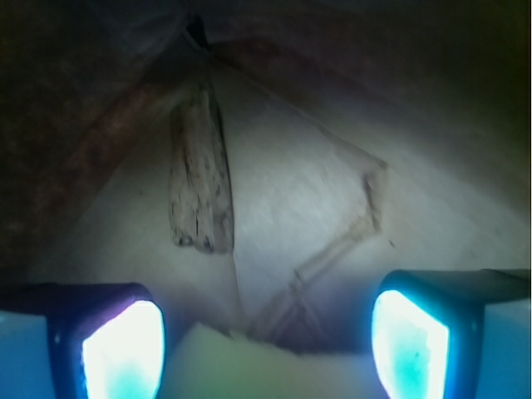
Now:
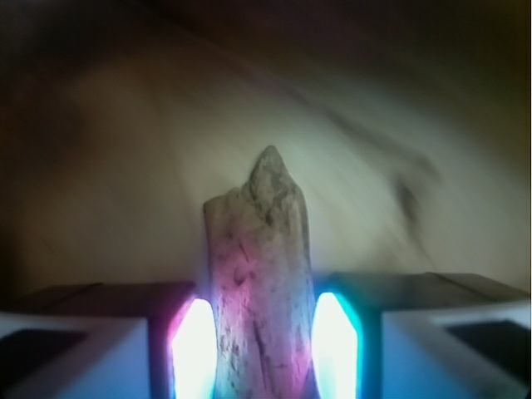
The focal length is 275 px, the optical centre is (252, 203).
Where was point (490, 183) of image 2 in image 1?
[461, 201]
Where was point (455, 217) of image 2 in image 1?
[419, 225]
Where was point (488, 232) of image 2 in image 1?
[454, 243]
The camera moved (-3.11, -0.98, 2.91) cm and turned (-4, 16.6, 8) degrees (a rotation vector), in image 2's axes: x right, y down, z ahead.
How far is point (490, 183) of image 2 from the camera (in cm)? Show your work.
Match in image 1: (461, 201)
Lens distortion: too large to triangulate
Depth by eye ≈ 8.0 cm
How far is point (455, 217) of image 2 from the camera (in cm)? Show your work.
Match in image 1: (419, 225)
Lens distortion: too large to triangulate
Depth by eye ≈ 7.9 cm
